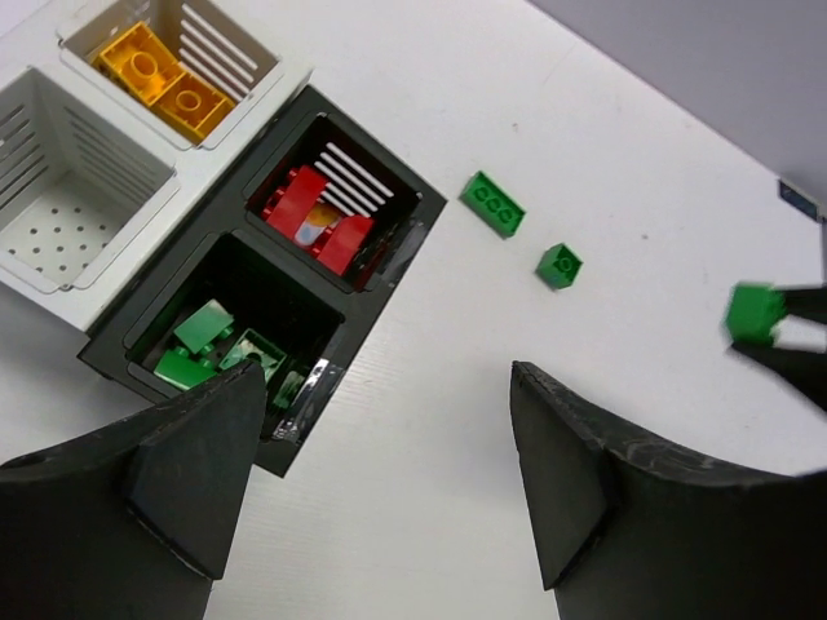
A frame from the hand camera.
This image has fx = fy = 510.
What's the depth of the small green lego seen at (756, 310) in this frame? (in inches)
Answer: 12.0 in
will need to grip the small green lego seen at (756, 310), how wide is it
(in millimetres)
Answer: 34 mm
